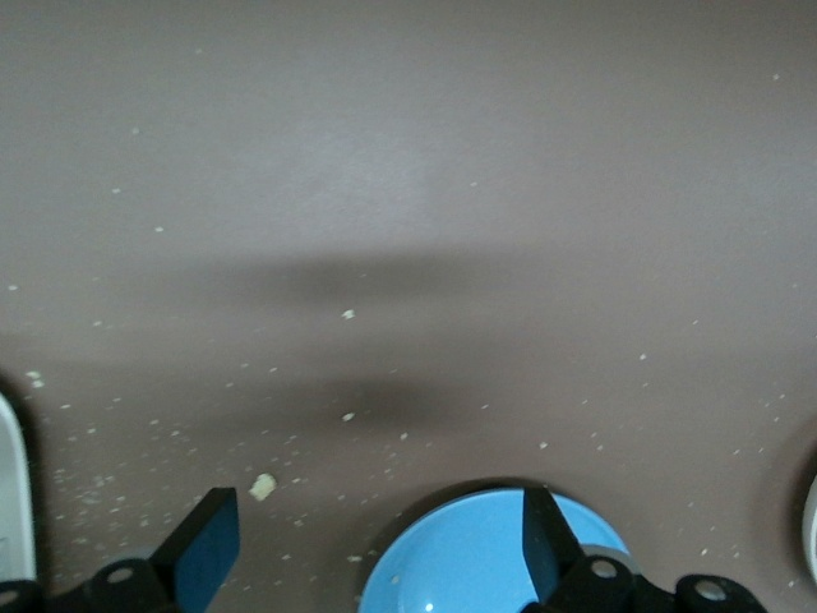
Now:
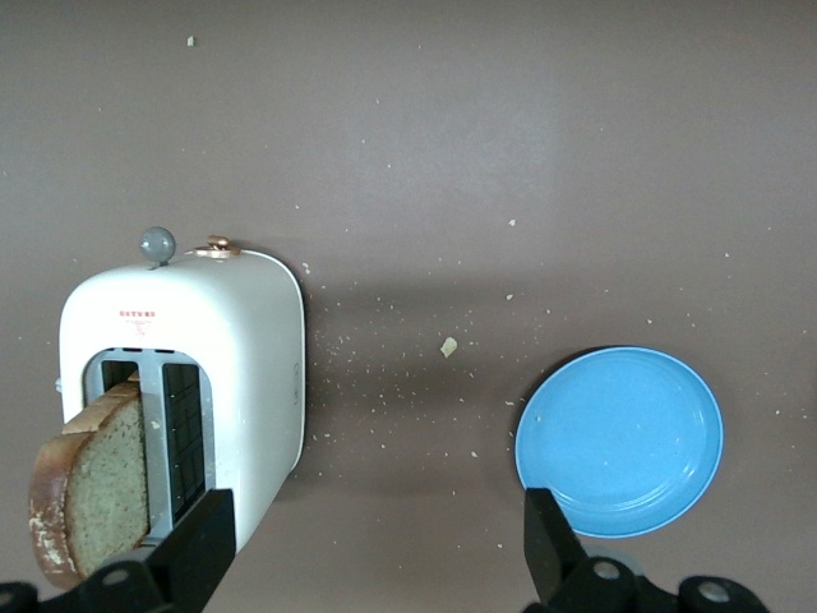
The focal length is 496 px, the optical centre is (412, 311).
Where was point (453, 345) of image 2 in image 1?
[271, 484]
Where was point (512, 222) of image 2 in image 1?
[349, 314]
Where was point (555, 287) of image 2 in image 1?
[414, 403]
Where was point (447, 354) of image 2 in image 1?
[262, 496]
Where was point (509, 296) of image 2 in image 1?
[349, 416]
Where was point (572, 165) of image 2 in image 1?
[433, 233]
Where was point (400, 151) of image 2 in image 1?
[175, 207]
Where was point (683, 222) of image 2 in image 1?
[586, 314]
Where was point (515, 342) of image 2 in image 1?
[359, 478]
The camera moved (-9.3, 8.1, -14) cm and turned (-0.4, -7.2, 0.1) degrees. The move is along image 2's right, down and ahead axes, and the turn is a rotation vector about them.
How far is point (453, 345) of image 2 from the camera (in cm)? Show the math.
In image 1: (271, 484)
Lens distortion: small
With the camera's turn undone = (271, 484) rotated by (0.4, 7.2, -0.1) degrees = (337, 476)
Disparity in y = 476 - 345 = 131 px
Pixels from centre = 476 - 311 = 165 px
Depth = (focal length * move down - pixels from centre * move ahead) / disparity = (496 * 8.1 - 165 * (-14)) / 131 = (4017.6 - (-2310)) / 131 = 6327.6 / 131 = 48.3 cm
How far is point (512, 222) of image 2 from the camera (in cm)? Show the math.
In image 1: (349, 314)
Lens distortion: small
With the camera's turn undone = (349, 314) rotated by (0.4, 7.2, -0.1) degrees = (412, 311)
Disparity in x = 412 - 512 = -100 px
Pixels from centre = 412 - 412 = 0 px
Depth = (focal length * move right - pixels from centre * move ahead) / disparity = (496 * (-9.3) - 0 * (-14)) / (-100) = (-4612.8 - 0) / (-100) = -4612.8 / (-100) = 46.1 cm
